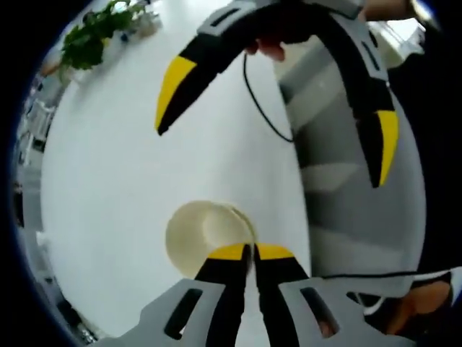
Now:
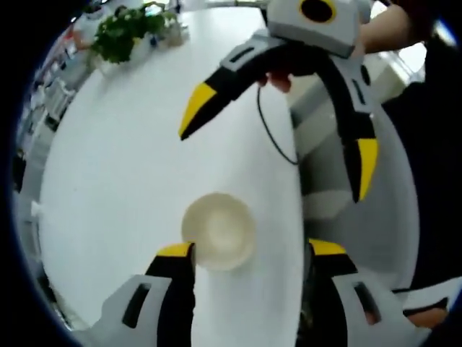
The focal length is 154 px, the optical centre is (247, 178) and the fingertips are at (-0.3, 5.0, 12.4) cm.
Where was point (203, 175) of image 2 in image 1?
[192, 168]
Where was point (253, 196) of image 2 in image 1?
[248, 184]
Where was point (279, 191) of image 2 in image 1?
[276, 173]
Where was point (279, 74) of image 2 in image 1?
[270, 41]
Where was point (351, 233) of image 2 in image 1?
[355, 206]
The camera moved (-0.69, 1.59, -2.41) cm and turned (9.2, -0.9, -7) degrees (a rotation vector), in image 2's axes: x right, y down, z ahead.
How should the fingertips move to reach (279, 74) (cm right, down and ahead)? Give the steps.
Match in image 1: (270, 41)
Lens distortion: too large to triangulate
Estimated depth ≈ 15.1 cm
Right of the camera ≈ 3.8 cm
Down from the camera ≈ -12.3 cm
Offset = (right, down, depth) − fingertips = (3.8, -12.3, 15.1) − (-0.3, 5.0, 12.4) = (4.1, -17.3, 2.7) cm
Would closing now pinch that exact spot? no
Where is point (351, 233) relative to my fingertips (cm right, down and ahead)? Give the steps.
Match in image 1: (355, 206)
Lens distortion: too large to triangulate
Estimated depth ≈ 20.1 cm
Right of the camera ≈ 17.4 cm
Down from the camera ≈ 9.1 cm
Offset = (right, down, depth) − fingertips = (17.4, 9.1, 20.1) − (-0.3, 5.0, 12.4) = (17.7, 4.1, 7.7) cm
Would closing now pinch that exact spot? no
